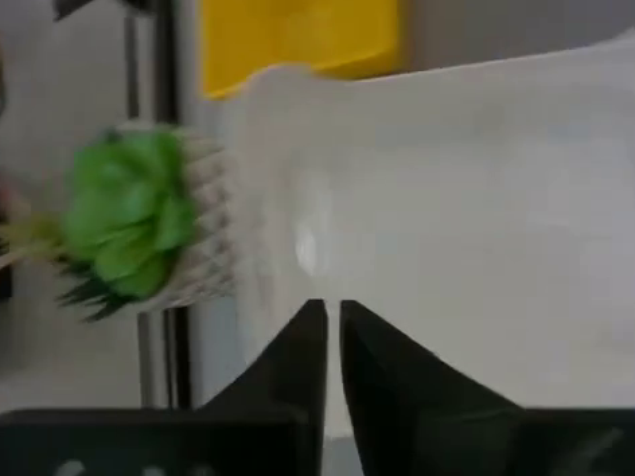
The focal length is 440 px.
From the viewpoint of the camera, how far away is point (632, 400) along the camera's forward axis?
220mm

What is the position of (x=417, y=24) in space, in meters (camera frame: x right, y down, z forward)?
(0.070, -0.150, 0.311)

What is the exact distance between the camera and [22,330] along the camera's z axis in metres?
2.112

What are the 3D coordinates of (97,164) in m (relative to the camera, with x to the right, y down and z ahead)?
(-0.132, -0.044, 0.254)

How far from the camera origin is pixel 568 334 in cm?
24.8

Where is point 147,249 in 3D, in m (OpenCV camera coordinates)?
(-0.097, 0.007, 0.243)

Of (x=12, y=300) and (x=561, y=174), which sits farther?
(x=12, y=300)

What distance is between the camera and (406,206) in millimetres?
289

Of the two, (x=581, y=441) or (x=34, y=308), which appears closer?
(x=581, y=441)

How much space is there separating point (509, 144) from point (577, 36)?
73mm

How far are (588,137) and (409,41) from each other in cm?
13.7

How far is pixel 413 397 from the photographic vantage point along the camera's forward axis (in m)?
0.061

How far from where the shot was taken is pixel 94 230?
0.820 feet

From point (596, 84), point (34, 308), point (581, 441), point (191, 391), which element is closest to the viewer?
point (581, 441)

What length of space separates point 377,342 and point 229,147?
0.244m

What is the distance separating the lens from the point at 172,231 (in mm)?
239

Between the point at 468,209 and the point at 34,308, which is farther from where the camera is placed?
the point at 34,308

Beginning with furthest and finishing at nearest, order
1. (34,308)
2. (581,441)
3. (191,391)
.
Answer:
(34,308) → (191,391) → (581,441)

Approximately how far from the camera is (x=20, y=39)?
2.138 m

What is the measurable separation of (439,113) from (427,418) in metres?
0.261

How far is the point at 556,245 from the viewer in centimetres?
26.4

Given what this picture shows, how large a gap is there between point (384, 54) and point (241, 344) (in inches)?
10.70

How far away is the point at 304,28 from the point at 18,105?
243.5cm
